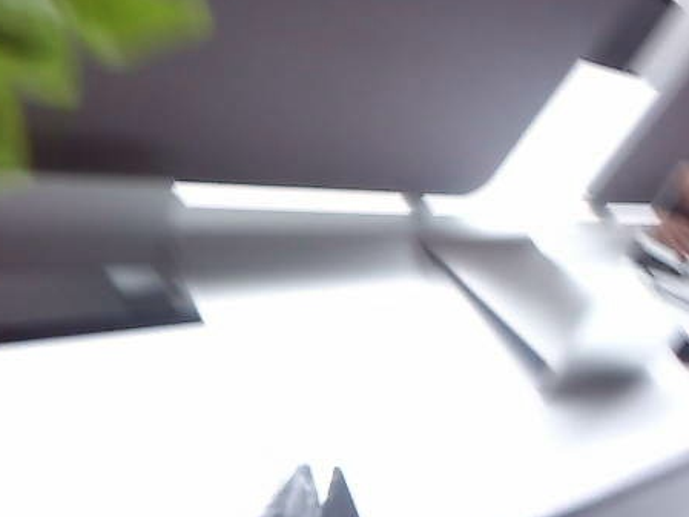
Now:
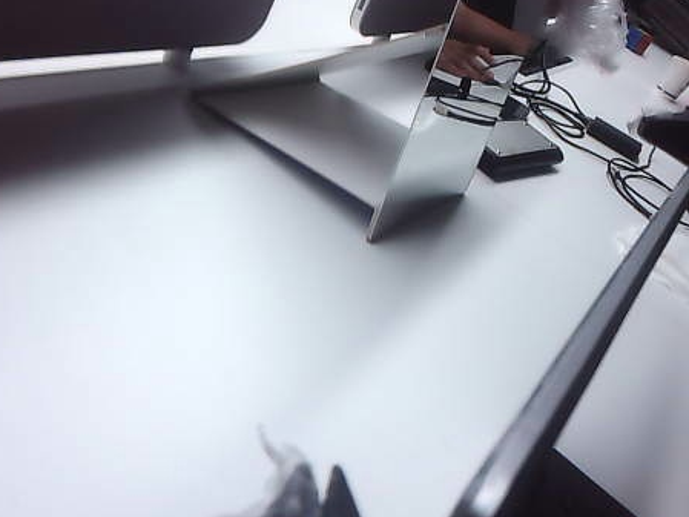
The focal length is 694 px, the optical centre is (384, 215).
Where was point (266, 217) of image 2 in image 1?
[455, 352]
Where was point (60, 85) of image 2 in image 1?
[322, 216]
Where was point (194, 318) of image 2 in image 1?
[379, 422]
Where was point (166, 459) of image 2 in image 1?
out of view
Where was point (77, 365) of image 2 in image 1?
[289, 434]
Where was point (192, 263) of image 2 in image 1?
[387, 377]
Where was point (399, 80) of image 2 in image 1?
[608, 252]
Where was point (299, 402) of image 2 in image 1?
out of view
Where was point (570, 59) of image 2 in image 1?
out of view
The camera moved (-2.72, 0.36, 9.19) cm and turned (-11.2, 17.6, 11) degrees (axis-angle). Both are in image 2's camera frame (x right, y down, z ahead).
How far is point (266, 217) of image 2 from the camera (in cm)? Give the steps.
Match in image 1: (455, 352)
Lens distortion: small
With the camera's turn undone = (455, 352) rotated by (11.2, -17.6, -11) degrees = (253, 220)
Shift in x = 253 - 266 = -13 px
Pixels from centre = 253 - 384 = -131 px
Depth = (focal length * move right - pixels from centre * move ahead) / shift = (694 * (-2.72) - (-131) * 9.19) / (-13) = (-1887.68 - (-1203.89)) / (-13) = -683.79 / (-13) = 52.6 cm
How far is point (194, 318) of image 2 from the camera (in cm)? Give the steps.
Match in image 1: (379, 422)
Lens distortion: small
With the camera's turn undone = (379, 422) rotated by (11.2, -17.6, -11) degrees = (191, 304)
Shift in y = 304 - 318 = -14 px
Pixels from centre = 304 - 215 = 89 px
Depth = (focal length * move down - pixels from centre * move ahead) / shift = (694 * 0.36 - 89 * 9.19) / (-14) = (249.84 - 817.91) / (-14) = -568.07 / (-14) = 40.6 cm
